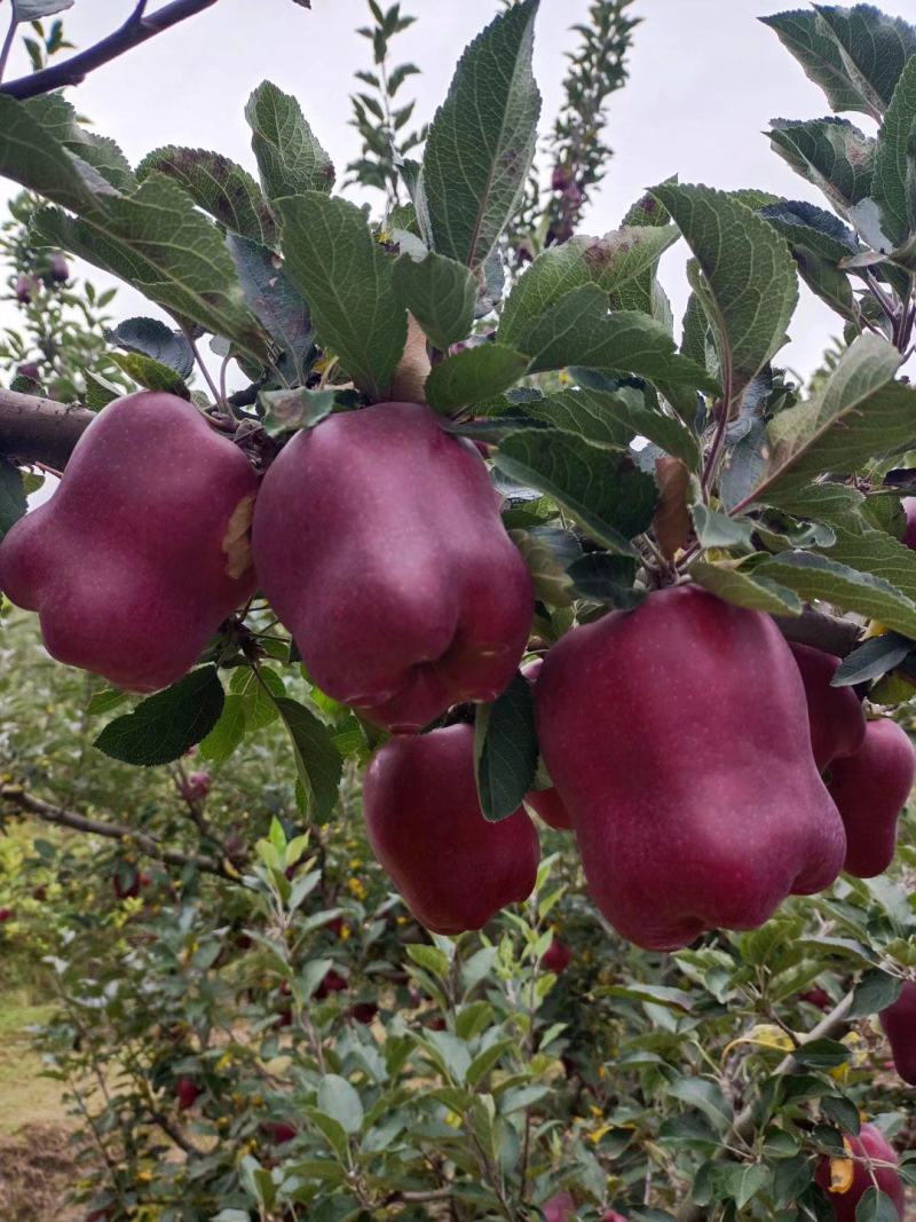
Looking at this photo, what's the depth of the apple located at (687,766)? Measure in cm. Answer in a sentence. The apple located at (687,766) has a depth from the camera of 34.9 centimeters.
Looking at this photo, what's the depth of the drooping leaf located at (736,276)? Measure in cm. Answer in a sentence. The drooping leaf located at (736,276) has a depth from the camera of 36.1 centimeters.
Would you say the apple located at (687,766) is wider than 10 centimeters? No.
